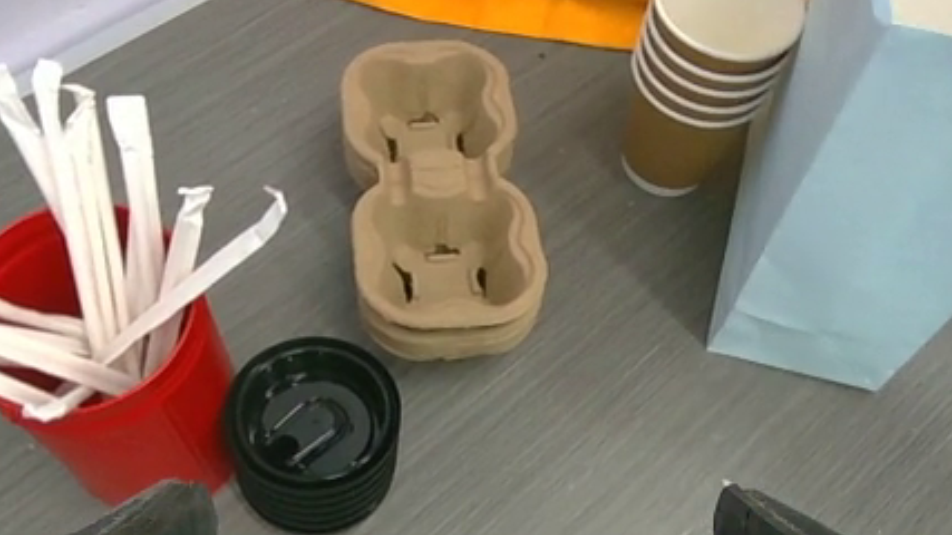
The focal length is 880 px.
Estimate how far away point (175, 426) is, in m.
0.415
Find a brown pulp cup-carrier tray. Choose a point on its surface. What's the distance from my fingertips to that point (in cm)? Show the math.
Where the fingertips would meet: pixel (461, 502), depth ~ 14.9 cm
Brown pulp cup-carrier tray: pixel (435, 212), depth ~ 52.0 cm
Forward = object depth - fingertip depth = 52.0 - 14.9 = 37.1 cm
Right of the fingertips ~ -2.4 cm
Down from the fingertips ~ -12.6 cm
Distance = sqrt(forward**2 + right**2 + down**2) = sqrt(37.1**2 + (-2.4)**2 + (-12.6)**2) = 39.3 cm
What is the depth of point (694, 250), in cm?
59.9
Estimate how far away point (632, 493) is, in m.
0.527
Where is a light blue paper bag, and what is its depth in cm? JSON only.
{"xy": [926, 146], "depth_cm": 37.4}
